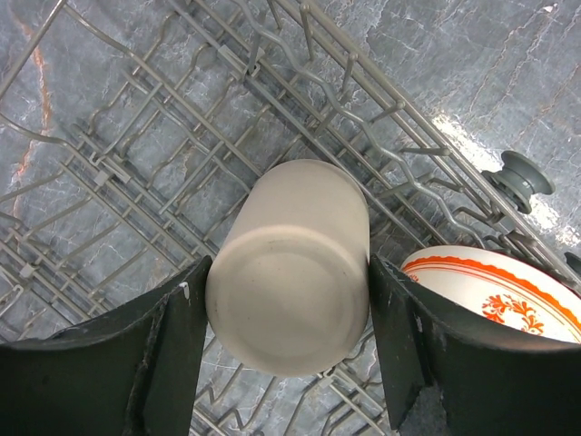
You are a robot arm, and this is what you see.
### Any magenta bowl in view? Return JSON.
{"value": false}

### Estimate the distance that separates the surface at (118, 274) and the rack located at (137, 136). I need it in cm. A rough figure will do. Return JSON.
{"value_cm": 11}

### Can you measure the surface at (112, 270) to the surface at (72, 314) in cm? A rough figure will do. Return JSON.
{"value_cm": 6}

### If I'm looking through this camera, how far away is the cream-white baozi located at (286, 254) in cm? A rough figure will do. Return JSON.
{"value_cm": null}

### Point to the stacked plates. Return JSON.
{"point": null}

